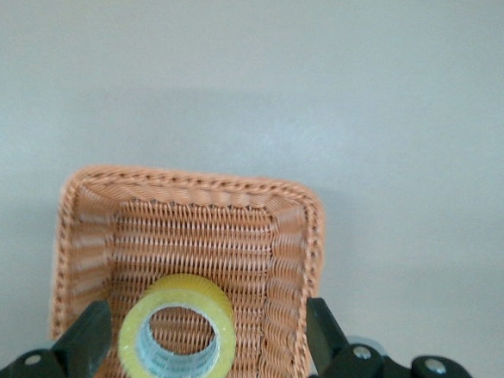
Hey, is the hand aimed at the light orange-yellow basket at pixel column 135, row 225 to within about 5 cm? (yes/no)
no
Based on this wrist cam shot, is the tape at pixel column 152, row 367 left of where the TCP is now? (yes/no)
yes
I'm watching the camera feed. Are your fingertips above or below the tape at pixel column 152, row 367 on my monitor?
The fingertips appear above the tape at pixel column 152, row 367 in the photo.
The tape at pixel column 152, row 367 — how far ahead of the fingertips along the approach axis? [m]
0.15 m ahead.
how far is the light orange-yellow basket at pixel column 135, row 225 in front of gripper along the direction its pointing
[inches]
Close to 8 in.
